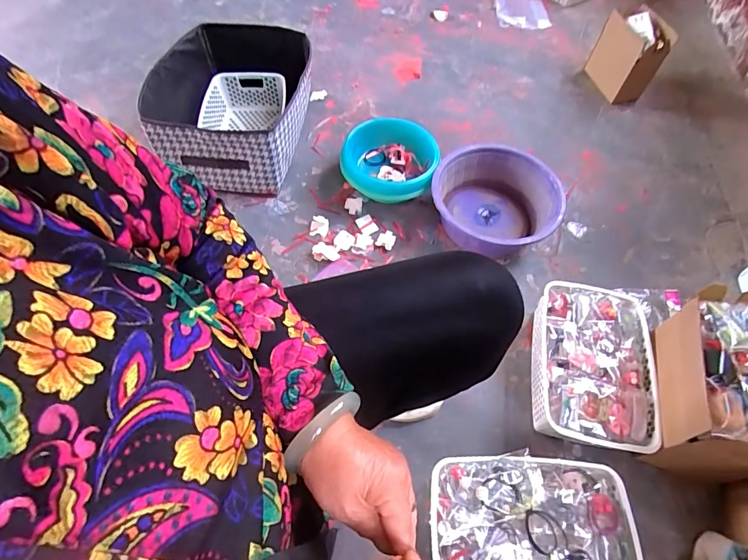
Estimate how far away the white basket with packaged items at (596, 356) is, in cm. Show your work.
Opposite edges: (595, 286), (595, 446)
True size: about 29.8 cm
Apparent size = 446 - 286 = 160 px
Focal length: about 410 px
Distance from the camera = focal length * true size / apparent size = 410 * 29.8 / 160 = 76.4 cm
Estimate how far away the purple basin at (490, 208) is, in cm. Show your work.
Opposite edges: (432, 199), (566, 199)
True size: about 30.6 cm
Apparent size = 566 - 432 = 134 px
Distance from the camera = focal length * true size / apparent size = 410 * 30.6 / 134 = 93.6 cm
